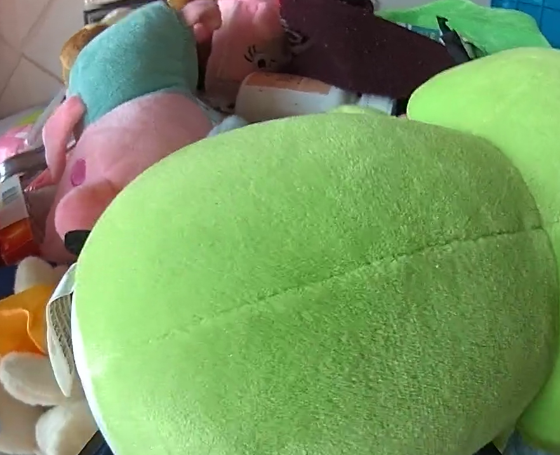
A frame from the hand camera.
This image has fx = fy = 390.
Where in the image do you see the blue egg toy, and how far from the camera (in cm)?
no blue egg toy visible
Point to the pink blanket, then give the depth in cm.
pink blanket not visible
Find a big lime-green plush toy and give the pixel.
column 319, row 314
